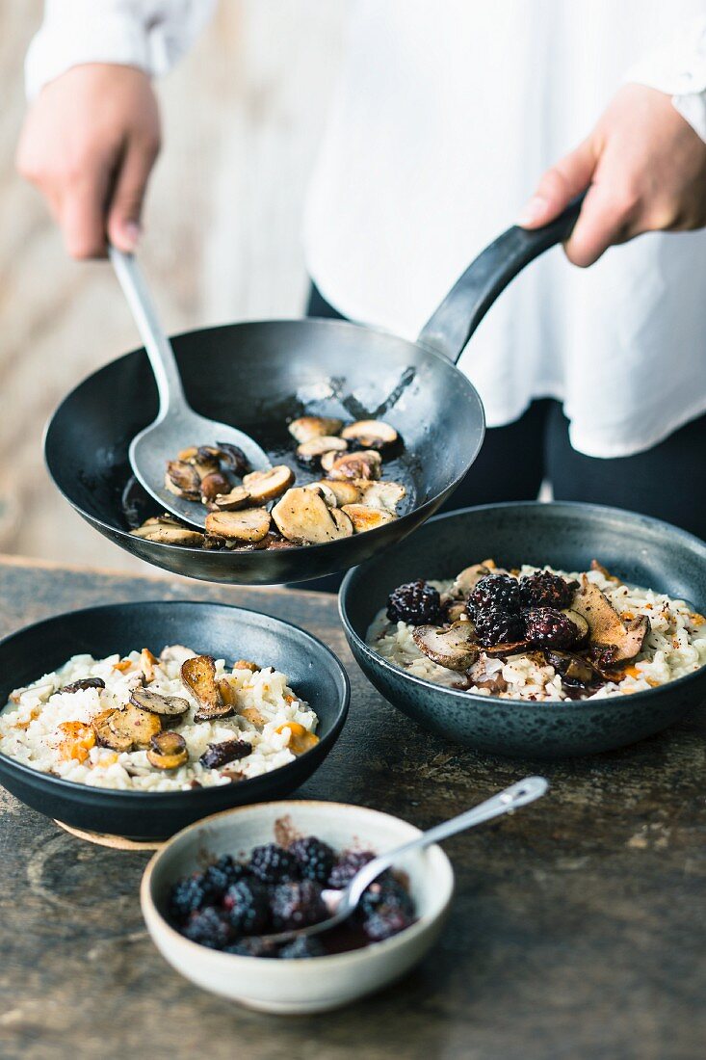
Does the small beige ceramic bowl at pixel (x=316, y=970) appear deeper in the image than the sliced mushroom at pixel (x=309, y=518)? no
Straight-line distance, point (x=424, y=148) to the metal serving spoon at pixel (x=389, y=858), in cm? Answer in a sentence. As the crow flies, point (x=424, y=148) to the metal serving spoon at pixel (x=389, y=858) is 61.3cm.
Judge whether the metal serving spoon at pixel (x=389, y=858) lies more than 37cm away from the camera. yes
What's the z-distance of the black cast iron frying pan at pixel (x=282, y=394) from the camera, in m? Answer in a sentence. The depth of the black cast iron frying pan at pixel (x=282, y=394) is 1.104m.
